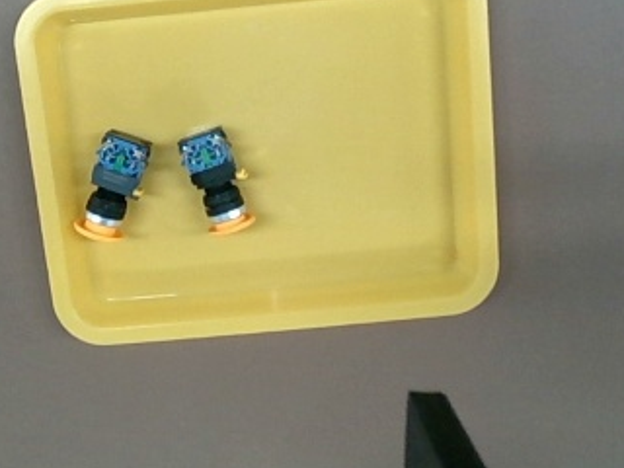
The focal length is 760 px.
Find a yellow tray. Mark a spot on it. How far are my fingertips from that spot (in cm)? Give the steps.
Where the fingertips would meet: at (195, 410), depth ≈ 16.4 cm
Yellow tray: at (377, 114), depth ≈ 56.3 cm
Forward = object depth - fingertip depth = 56.3 - 16.4 = 39.9 cm
Right of the fingertips ≈ 10.9 cm
Down from the fingertips ≈ -7.6 cm
Distance = sqrt(forward^2 + right^2 + down^2) = sqrt(39.9^2 + 10.9^2 + (-7.6)^2) = 42.1 cm
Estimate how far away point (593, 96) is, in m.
0.56
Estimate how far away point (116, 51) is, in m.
0.56
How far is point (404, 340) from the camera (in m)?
0.59
